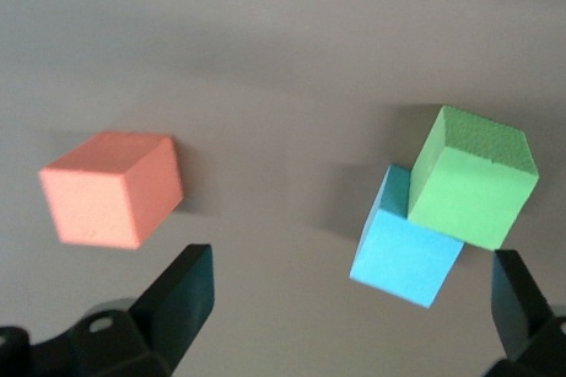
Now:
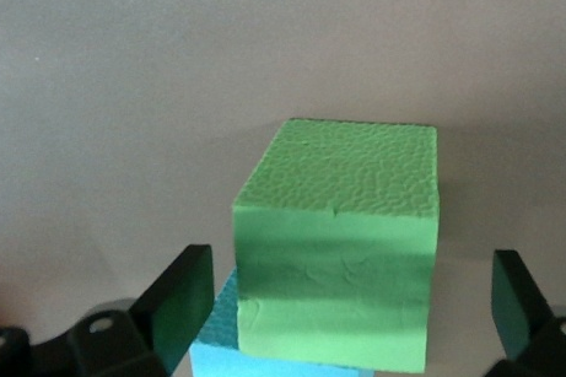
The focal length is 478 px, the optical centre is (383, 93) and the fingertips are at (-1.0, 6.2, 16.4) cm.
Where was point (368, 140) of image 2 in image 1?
[492, 129]
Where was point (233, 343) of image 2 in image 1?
[404, 214]
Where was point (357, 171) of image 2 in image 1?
[494, 144]
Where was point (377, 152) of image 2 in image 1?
[499, 137]
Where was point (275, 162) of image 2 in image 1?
[453, 129]
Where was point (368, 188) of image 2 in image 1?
[503, 154]
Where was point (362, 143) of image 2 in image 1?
[490, 130]
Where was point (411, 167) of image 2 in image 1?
[519, 150]
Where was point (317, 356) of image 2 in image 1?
[448, 227]
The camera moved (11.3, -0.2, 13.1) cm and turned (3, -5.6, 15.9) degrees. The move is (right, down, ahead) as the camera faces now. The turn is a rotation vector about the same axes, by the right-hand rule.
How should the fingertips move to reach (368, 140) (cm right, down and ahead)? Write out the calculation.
Same point in image 1: (492, 129)
Lens distortion: small
Without the rotation = (492, 129) rotated by (-3, 5.6, -15.9) degrees = (552, 116)
Shift in x = 552 - 368 = 184 px
Pixels from centre = 552 - 383 = 169 px
Depth = (focal length * move right - pixels from centre * move ahead) / shift = (478 * 11.3 - 169 * 13.1) / 184 = (5401.4 - 2213.9) / 184 = 3187.5 / 184 = 17.3 cm
Right of the camera = (x - centre x) * depth / focal length = (368 - 383) * 17.3 / 478 = -0.5 cm
Down from the camera = (y - centre y) * depth / focal length = (140 - 93) * 17.3 / 478 = 1.7 cm
Offset = (right, down, depth) - fingertips = (-0.5, 1.7, 17.3) - (-1.0, 6.2, 16.4) = (0.5, -4.5, 0.9) cm
Between the fingers? no
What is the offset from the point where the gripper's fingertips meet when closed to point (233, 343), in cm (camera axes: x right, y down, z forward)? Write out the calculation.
Same point in image 1: (404, 214)
Lens distortion: small
Without the rotation = (404, 214) rotated by (-3, 5.6, -15.9) degrees = (488, 225)
Shift in x = 488 - 233 = 255 px
Pixels from centre = 488 - 383 = 105 px
Depth = (focal length * move right - pixels from centre * move ahead) / shift = (478 * 11.3 - 105 * 13.1) / 255 = (5401.4 - 1375.5) / 255 = 4025.9 / 255 = 15.8 cm
Right of the camera = (x - centre x) * depth / focal length = (233 - 383) * 15.8 / 478 = -5.0 cm
Down from the camera = (y - centre y) * depth / focal length = (343 - 93) * 15.8 / 478 = 8.3 cm
Offset = (right, down, depth) - fingertips = (-5.0, 8.3, 15.8) - (-1.0, 6.2, 16.4) = (-4.0, 2.1, -0.6) cm
Between the fingers? no
